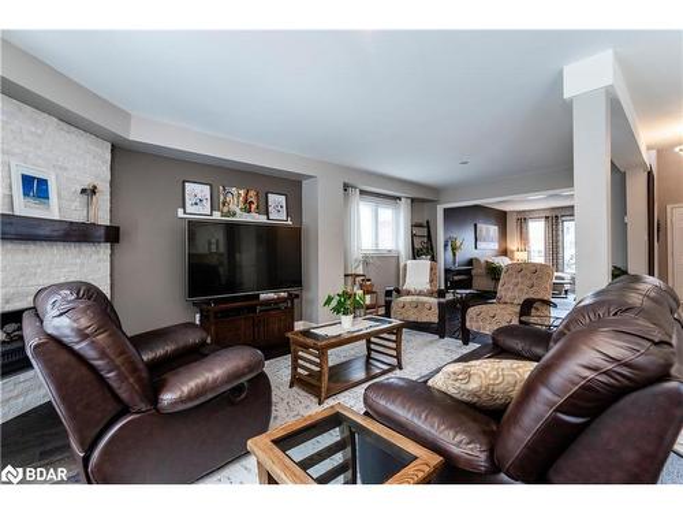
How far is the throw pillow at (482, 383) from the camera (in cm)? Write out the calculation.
Edges: (427, 380), (523, 384)
Physical size ≈ 35.3 cm
Size in the image = sqrt((523 - 427)^2 + (384 - 380)^2) = 96 px
Focal length ≈ 320 px
Distance from the camera = focal length * physical size / size in the image = 320 * 35.3 / 96 = 117.7 cm
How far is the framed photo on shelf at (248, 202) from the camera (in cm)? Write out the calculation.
Edges: (248, 188), (248, 213)
Physical size ≈ 32.9 cm
Size in the image = 213 - 188 = 25 px
Distance from the camera = focal length * physical size / size in the image = 320 * 32.9 / 25 = 421.1 cm
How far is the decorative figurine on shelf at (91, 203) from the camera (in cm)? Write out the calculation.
Edges: (90, 183), (88, 222)
Physical size ≈ 35.2 cm
Size in the image = sqrt((90 - 88)^2 + (222 - 183)^2) = 39 px
Distance from the camera = focal length * physical size / size in the image = 320 * 35.2 / 39 = 288.8 cm
